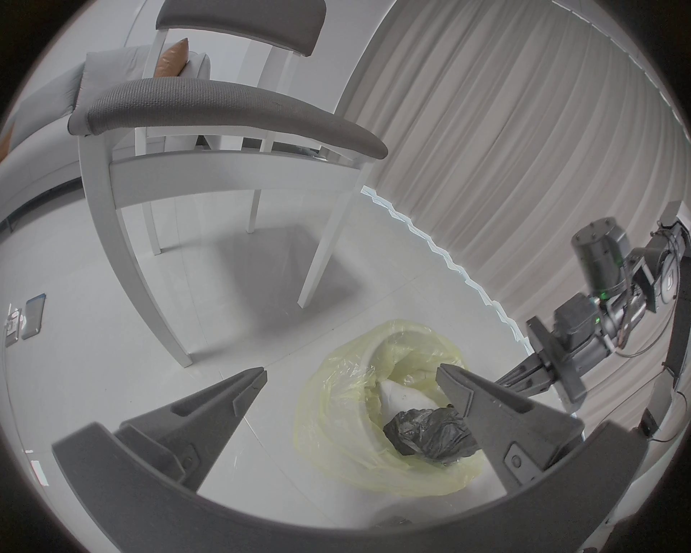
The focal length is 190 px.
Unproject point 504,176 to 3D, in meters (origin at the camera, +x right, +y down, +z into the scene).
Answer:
(1.063, -0.681, 0.924)

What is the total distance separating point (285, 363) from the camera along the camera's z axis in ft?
1.315

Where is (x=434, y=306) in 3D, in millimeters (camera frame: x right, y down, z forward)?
(407, 137, 811)

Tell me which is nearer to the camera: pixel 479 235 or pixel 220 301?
pixel 220 301

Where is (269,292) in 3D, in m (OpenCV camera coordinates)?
(-0.224, 0.044, 0.514)

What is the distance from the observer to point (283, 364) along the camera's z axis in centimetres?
39.6

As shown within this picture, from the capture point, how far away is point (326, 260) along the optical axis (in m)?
0.418

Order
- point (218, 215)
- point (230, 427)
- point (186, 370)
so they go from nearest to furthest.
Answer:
point (230, 427) → point (186, 370) → point (218, 215)

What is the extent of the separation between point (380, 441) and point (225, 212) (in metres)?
0.862

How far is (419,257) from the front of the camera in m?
1.108

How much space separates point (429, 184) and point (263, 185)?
1.469 meters

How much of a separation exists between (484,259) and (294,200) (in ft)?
4.311

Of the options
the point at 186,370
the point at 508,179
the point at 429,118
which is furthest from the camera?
the point at 429,118

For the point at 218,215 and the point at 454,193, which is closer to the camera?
the point at 218,215

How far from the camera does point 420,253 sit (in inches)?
45.87

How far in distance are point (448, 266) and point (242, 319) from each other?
1.292 m

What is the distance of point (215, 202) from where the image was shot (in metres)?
0.682

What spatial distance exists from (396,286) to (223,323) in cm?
65.7

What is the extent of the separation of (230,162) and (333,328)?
46.5 cm

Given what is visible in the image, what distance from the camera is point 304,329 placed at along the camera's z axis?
483 millimetres

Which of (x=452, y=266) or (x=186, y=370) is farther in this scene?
(x=452, y=266)

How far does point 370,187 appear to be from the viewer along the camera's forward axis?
1.609 meters

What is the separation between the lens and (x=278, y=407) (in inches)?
12.84
